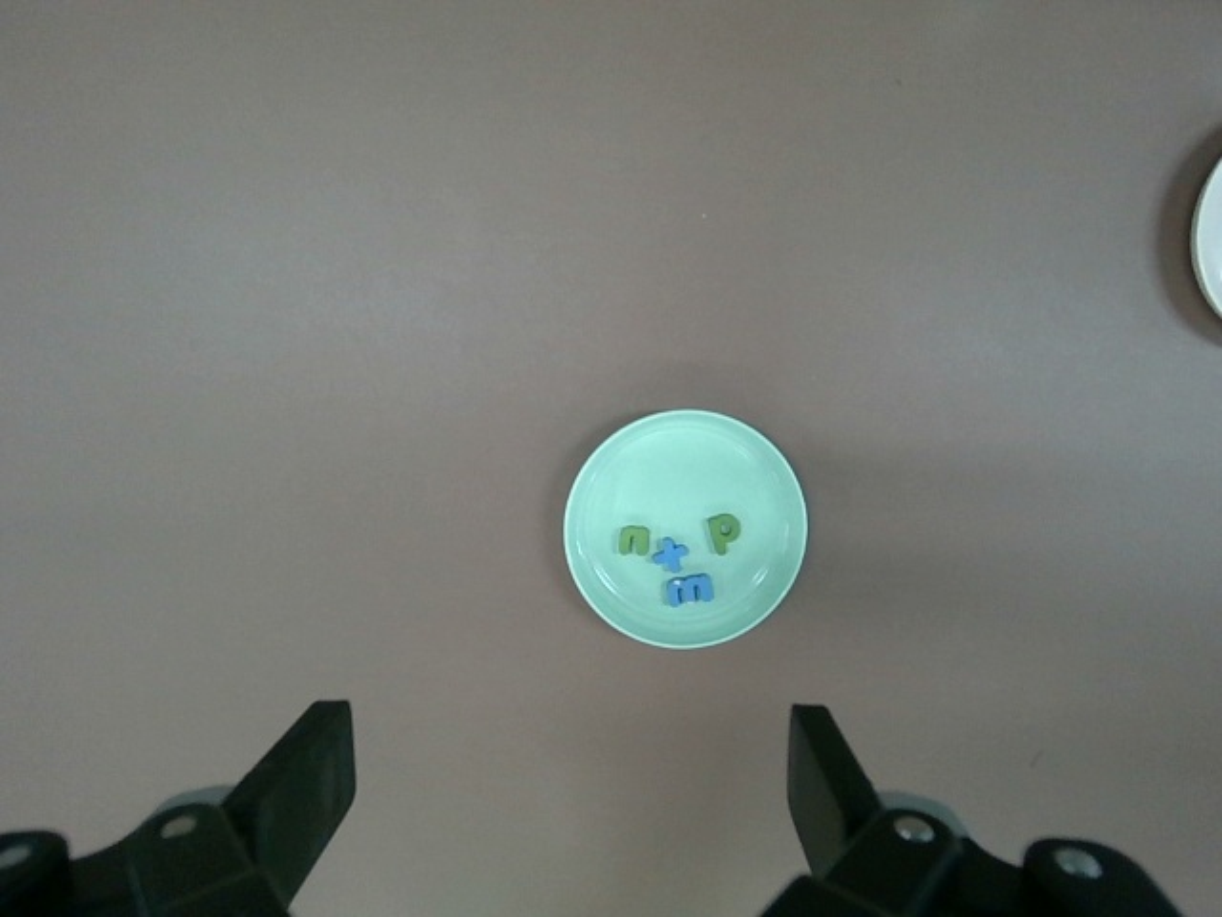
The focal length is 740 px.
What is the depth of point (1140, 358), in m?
0.627
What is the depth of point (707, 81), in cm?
58.6
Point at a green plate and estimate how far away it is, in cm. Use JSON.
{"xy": [684, 514], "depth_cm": 62.8}
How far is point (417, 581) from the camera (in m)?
0.632
